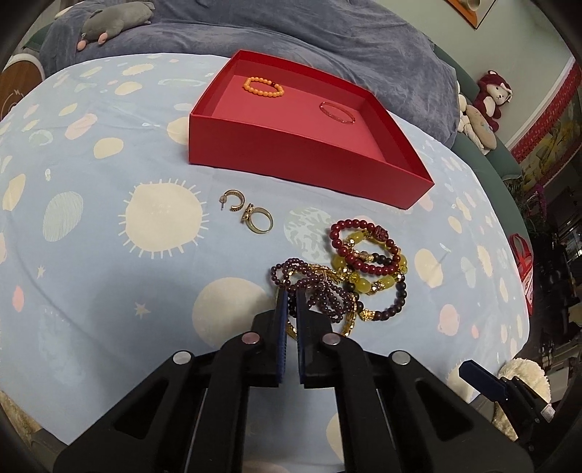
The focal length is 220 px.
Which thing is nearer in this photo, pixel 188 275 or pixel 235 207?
pixel 188 275

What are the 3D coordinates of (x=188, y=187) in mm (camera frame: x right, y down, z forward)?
(-79, -38, 158)

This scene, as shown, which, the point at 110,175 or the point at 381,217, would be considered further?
the point at 381,217

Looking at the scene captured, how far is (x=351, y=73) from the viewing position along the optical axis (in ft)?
2.48

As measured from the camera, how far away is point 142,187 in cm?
14.3

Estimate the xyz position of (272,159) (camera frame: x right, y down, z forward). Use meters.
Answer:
(-0.015, -0.062, 0.173)

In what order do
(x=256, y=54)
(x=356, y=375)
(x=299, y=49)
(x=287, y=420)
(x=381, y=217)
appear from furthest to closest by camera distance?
(x=299, y=49) > (x=256, y=54) > (x=381, y=217) > (x=287, y=420) > (x=356, y=375)

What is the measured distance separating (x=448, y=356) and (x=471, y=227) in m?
0.26

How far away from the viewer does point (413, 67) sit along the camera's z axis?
879 mm

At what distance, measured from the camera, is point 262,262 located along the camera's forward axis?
0.15 m

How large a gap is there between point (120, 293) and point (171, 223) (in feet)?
0.20

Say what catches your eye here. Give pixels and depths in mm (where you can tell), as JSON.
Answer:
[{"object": "gold ring", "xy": [259, 220]}, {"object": "thin red bangle", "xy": [335, 112]}, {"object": "gold bangle", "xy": [349, 322]}, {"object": "red box", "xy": [371, 160], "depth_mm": 175}, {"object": "purple bead bracelet", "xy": [320, 291]}, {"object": "grey plush toy", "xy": [113, 21]}]

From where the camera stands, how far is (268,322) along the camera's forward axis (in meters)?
0.09

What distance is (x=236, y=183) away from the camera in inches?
6.90

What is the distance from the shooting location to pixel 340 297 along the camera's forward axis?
0.492ft

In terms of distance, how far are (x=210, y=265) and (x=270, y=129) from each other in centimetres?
10.2

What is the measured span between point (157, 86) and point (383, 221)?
0.34 m

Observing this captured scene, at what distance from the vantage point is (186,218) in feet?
0.48
